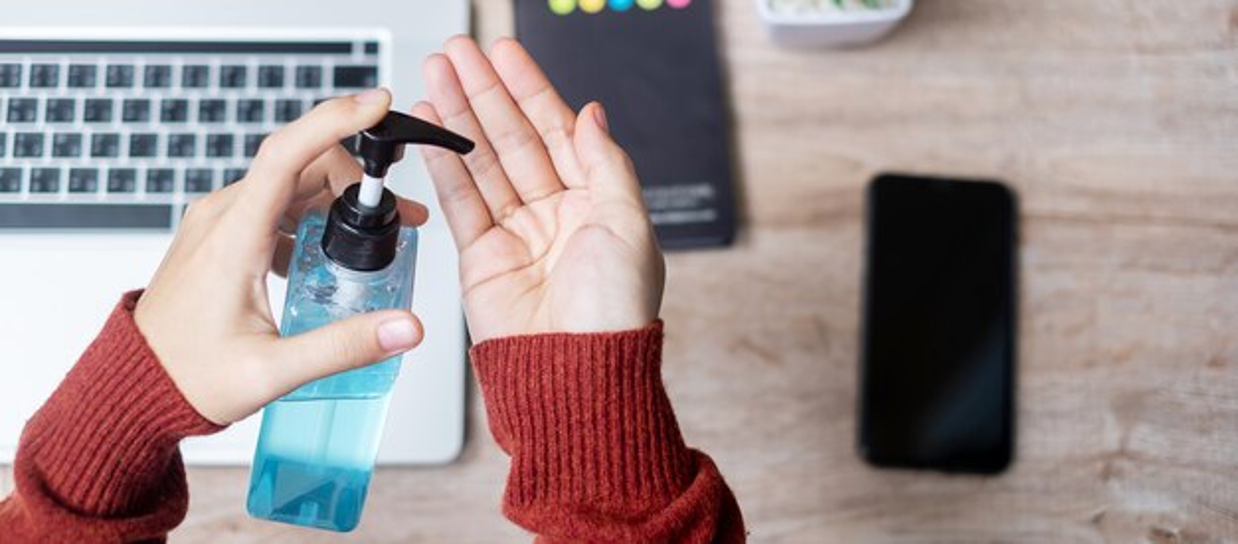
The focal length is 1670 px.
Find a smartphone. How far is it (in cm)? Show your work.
Position in the image: (938, 325)
Opposite edges: (938, 179), (938, 467)
Apparent size = 467 − 179 = 288 px
Real size ≈ 14.4 cm
Depth = focal length × real size / apparent size = 1670 × 14.4 / 288 = 83.5 cm
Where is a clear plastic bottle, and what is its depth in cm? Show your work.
Position in the image: (325, 293)
Opposite edges: (297, 523), (392, 111)
Apparent size = √((392 − 297)² + (523 − 111)²) = 423 px
Real size ≈ 18.0 cm
Depth = focal length × real size / apparent size = 1670 × 18.0 / 423 = 71.1 cm
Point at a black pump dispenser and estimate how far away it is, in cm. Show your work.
Position in the image: (380, 220)
Opposite edges: (341, 266), (418, 119)
Apparent size = √((418 − 341)² + (266 − 119)²) = 166 px
Real size ≈ 6.4 cm
Depth = focal length × real size / apparent size = 1670 × 6.4 / 166 = 64.4 cm
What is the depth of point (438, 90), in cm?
77.1
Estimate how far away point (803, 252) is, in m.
0.845
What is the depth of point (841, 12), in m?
0.834
